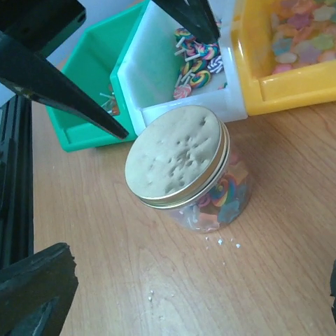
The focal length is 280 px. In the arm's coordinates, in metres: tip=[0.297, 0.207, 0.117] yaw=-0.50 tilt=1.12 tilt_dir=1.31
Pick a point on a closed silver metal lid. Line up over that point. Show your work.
Closed silver metal lid: at (177, 157)
Where the gripper would land: (280, 308)
Offset right in the picture ≈ -0.042 m
Offset up in the picture ≈ 0.087 m
Picture right, in the arm's axes = (cos(yaw), sin(yaw)) = (cos(-0.50), sin(-0.50)) = (0.878, -0.479)
Picture up, in the arm's axes = (-sin(yaw), cos(yaw)) = (0.479, 0.878)
Move = offset right · picture right + offset up · picture up = -0.042 · (0.878, -0.479) + 0.087 · (0.479, 0.878) = (0.005, 0.097) m
Target = tip + move = (0.297, 0.207) + (0.005, 0.097) = (0.302, 0.304) m
Length of the move = √(0.005² + 0.097²) = 0.097 m
Already lined up (within 0.02 m)? 0.097 ≥ 0.02, so no
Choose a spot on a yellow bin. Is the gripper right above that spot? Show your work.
Yellow bin: at (327, 77)
Where the gripper would land: (280, 308)
Offset right in the picture ≈ 0.066 m
Offset up in the picture ≈ 0.143 m
Picture right, in the arm's axes = (cos(yaw), sin(yaw)) = (cos(-0.50), sin(-0.50)) = (0.878, -0.479)
Picture up, in the arm's axes = (-sin(yaw), cos(yaw)) = (0.479, 0.878)
Move = offset right · picture right + offset up · picture up = 0.066 · (0.878, -0.479) + 0.143 · (0.479, 0.878) = (0.126, 0.094) m
Target = tip + move = (0.297, 0.207) + (0.126, 0.094) = (0.423, 0.301) m
Length of the move = √(0.126² + 0.094²) = 0.157 m
Lined up (within 0.02 m)? 0.157 ≥ 0.02, so no
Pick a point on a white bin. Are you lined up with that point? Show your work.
White bin: at (142, 66)
Where the gripper would land: (280, 308)
Offset right in the picture ≈ -0.097 m
Offset up in the picture ≈ 0.227 m
Picture right, in the arm's axes = (cos(yaw), sin(yaw)) = (cos(-0.50), sin(-0.50)) = (0.878, -0.479)
Picture up, in the arm's axes = (-sin(yaw), cos(yaw)) = (0.479, 0.878)
Move = offset right · picture right + offset up · picture up = -0.097 · (0.878, -0.479) + 0.227 · (0.479, 0.878) = (0.024, 0.246) m
Target = tip + move = (0.297, 0.207) + (0.024, 0.246) = (0.321, 0.453) m
Length of the move = √(0.024² + 0.246²) = 0.247 m
Lined up (within 0.02 m)? 0.247 ≥ 0.02, so no
